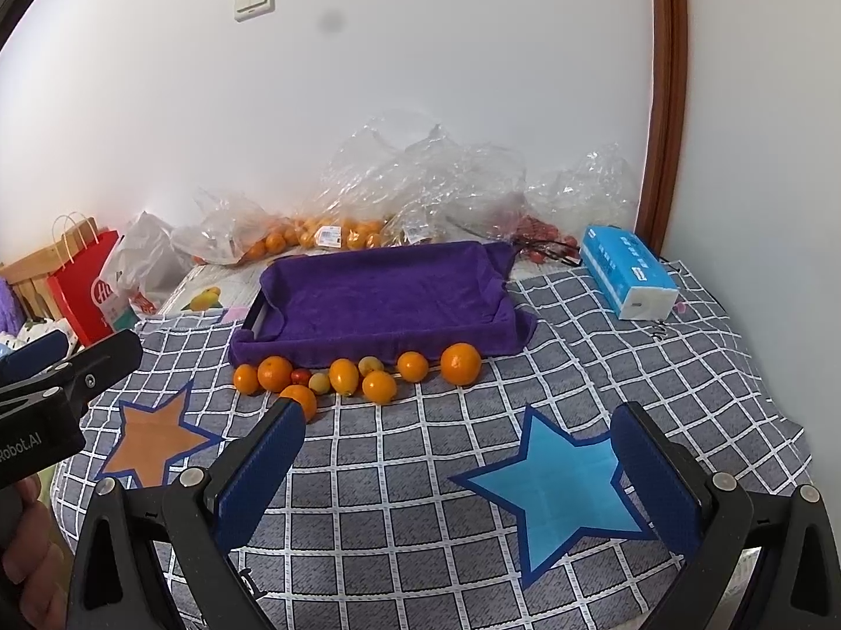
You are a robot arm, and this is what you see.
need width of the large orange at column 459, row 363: Approximately 4 cm.
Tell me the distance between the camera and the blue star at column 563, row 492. About 26 cm.
